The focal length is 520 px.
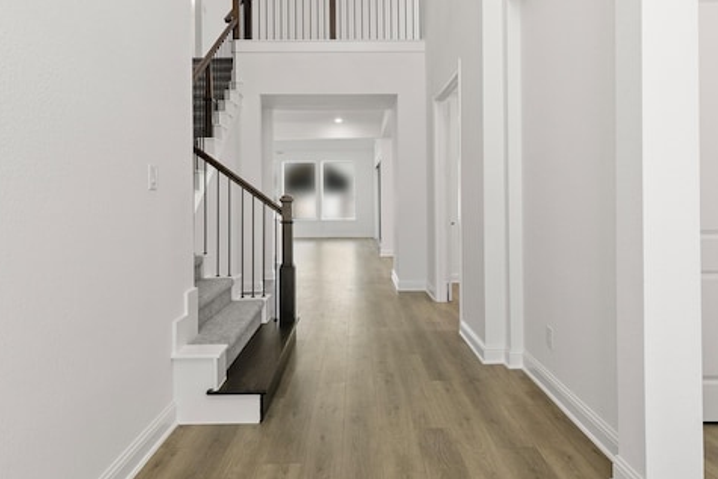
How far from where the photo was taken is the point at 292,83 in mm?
6436

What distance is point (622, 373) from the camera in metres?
1.96

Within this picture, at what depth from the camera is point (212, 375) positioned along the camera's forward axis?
8.82 feet

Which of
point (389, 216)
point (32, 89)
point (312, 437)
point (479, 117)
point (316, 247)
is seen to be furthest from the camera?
point (316, 247)

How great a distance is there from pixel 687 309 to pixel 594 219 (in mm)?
670

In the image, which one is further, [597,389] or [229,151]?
[229,151]

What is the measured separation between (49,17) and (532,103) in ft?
8.35

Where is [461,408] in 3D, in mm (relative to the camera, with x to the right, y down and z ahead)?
(552, 903, 2844)

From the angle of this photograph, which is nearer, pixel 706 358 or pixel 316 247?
pixel 706 358

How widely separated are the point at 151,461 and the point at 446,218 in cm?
423

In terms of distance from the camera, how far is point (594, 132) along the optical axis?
7.66ft

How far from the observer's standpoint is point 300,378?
132 inches

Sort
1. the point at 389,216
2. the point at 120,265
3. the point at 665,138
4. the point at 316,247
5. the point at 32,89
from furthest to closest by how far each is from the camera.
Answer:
the point at 316,247 > the point at 389,216 > the point at 120,265 > the point at 665,138 > the point at 32,89

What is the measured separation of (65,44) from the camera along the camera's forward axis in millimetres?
1648

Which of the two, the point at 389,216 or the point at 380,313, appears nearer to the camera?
the point at 380,313

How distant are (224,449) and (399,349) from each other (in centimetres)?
184

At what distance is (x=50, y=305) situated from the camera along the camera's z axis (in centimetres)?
159

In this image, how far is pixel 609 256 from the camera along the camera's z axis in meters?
2.24

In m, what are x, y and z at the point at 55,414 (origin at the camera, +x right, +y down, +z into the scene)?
(-0.93, 0.53, 1.63)

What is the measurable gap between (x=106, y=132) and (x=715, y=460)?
2802mm

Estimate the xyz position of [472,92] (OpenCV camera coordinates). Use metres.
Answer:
(0.85, -1.10, 3.82)

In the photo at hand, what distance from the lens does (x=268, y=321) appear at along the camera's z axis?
4.47 meters

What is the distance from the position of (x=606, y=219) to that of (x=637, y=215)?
1.53 ft
